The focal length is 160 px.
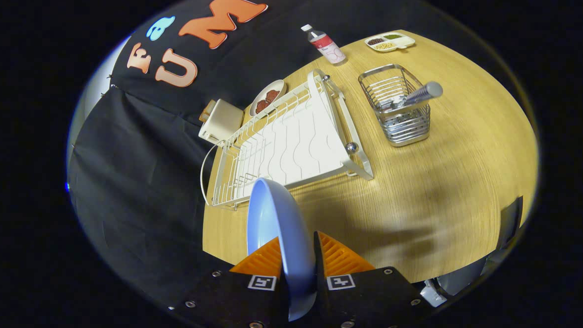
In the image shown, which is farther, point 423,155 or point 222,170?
point 222,170

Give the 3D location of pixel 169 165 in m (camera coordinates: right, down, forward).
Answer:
(-0.813, 0.005, 0.859)

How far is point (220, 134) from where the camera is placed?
24.08 inches

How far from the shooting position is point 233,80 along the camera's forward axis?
698 millimetres

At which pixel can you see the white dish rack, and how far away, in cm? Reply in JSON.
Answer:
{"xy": [286, 141], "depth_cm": 39.7}

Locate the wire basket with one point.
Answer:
(398, 111)

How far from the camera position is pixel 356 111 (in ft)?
0.965

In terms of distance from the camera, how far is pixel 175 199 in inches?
33.36

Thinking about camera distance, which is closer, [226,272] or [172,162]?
[226,272]

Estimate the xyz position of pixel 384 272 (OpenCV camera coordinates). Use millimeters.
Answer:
(50, 68, 58)

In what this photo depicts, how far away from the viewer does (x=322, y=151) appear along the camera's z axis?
0.310 m

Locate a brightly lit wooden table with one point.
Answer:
(450, 147)

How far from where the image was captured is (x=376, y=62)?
303 millimetres

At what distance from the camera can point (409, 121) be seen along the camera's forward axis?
148 mm

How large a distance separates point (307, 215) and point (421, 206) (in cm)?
18.8

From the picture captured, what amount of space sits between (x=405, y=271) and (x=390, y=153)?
199mm

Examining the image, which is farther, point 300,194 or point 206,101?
point 206,101

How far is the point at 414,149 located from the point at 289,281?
0.235m

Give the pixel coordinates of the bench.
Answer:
[450,181]

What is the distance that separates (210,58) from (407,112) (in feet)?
2.755

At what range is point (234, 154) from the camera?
1.888ft

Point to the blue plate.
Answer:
(276, 226)
